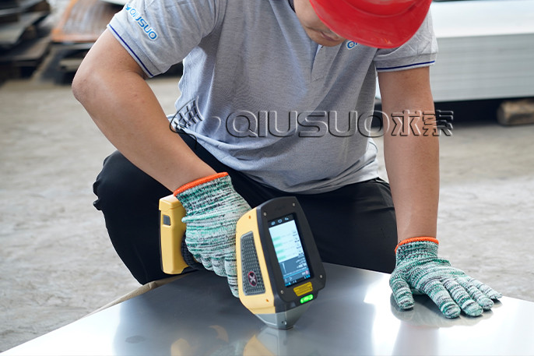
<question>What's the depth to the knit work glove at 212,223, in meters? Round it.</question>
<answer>about 1.70 meters</answer>
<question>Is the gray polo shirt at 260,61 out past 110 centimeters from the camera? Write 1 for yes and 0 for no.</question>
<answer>1</answer>
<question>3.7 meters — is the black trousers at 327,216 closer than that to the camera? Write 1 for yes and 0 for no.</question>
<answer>1</answer>
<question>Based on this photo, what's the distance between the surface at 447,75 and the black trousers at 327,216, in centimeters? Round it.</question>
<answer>about 151 centimeters</answer>
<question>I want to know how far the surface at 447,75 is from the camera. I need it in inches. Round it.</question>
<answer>about 136 inches</answer>
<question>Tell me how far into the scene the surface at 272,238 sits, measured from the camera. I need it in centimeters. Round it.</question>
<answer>about 163 centimeters</answer>
